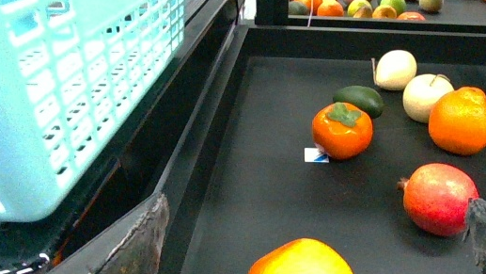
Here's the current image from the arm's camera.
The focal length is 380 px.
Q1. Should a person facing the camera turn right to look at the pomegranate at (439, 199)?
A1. No

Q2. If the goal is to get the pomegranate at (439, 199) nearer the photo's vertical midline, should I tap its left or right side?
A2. Right

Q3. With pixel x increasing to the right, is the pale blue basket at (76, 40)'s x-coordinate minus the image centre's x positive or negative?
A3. Negative

